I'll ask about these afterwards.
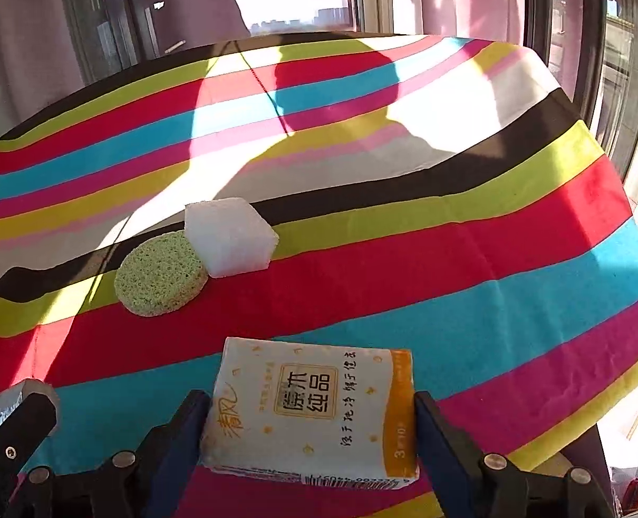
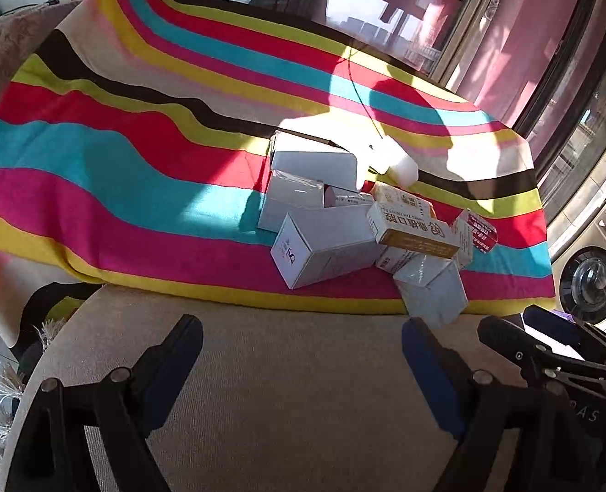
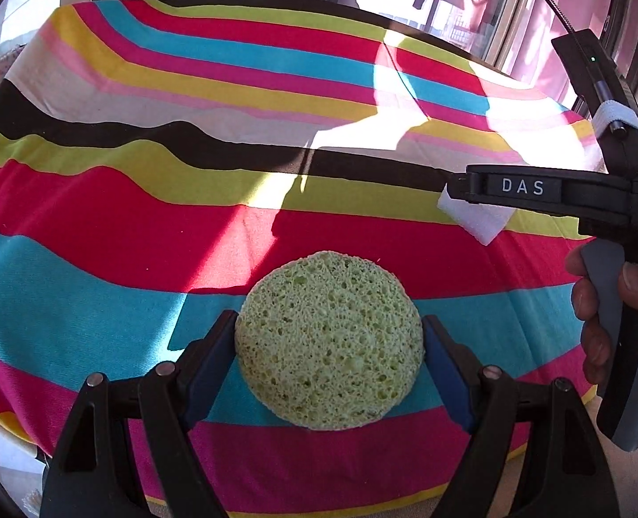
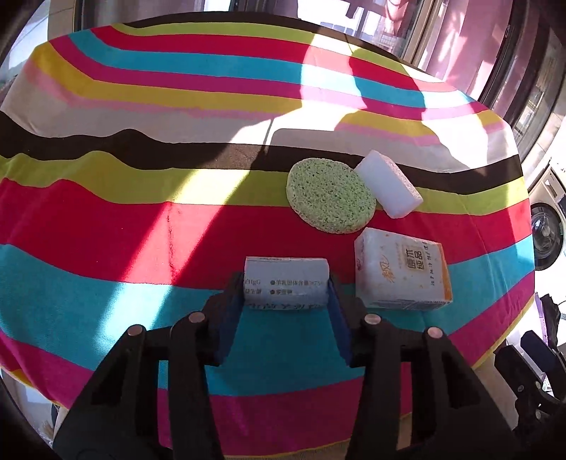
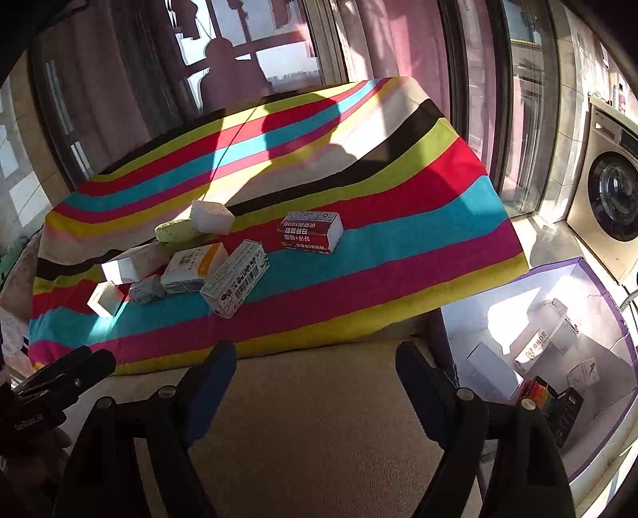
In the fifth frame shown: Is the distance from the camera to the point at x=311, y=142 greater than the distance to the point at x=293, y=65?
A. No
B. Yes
A.
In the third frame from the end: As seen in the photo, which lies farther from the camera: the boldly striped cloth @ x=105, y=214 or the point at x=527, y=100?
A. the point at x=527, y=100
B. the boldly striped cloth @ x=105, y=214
A.
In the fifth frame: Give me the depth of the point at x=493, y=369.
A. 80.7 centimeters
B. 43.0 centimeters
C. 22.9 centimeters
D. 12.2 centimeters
C.
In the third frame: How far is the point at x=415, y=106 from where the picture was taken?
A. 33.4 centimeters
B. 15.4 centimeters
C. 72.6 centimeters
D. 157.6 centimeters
A.
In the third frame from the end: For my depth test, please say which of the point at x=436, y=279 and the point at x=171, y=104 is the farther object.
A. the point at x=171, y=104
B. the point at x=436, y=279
A.
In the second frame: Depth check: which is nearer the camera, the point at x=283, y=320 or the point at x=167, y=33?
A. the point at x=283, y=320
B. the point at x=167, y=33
A.
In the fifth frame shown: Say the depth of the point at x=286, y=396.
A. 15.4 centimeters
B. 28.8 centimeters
A.
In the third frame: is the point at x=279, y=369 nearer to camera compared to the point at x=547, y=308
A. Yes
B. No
A.
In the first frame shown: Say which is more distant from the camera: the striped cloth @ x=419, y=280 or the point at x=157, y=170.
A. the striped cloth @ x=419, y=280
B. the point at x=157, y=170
B.
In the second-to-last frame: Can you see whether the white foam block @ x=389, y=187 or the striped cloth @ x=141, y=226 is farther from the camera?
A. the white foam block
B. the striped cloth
A.
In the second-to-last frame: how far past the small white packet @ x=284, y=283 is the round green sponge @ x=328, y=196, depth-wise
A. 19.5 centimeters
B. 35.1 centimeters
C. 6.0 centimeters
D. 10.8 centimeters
C.
